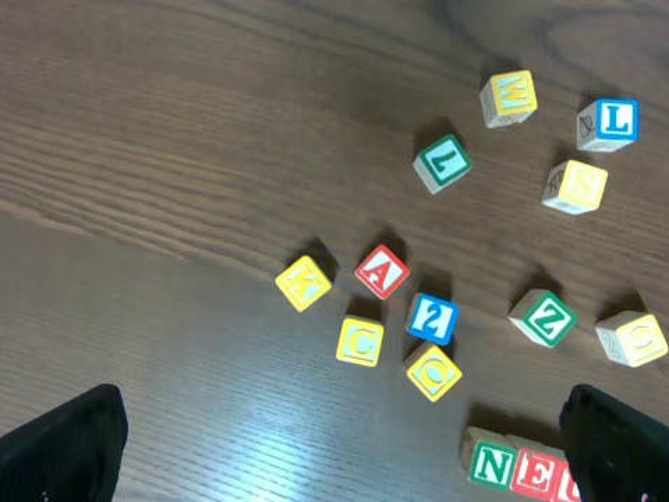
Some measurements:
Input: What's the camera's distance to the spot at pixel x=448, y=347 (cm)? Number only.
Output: 35.1
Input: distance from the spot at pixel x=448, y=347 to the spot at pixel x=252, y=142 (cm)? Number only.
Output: 22.4
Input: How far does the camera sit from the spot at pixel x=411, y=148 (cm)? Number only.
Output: 36.0
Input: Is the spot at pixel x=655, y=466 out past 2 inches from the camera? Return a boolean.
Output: true
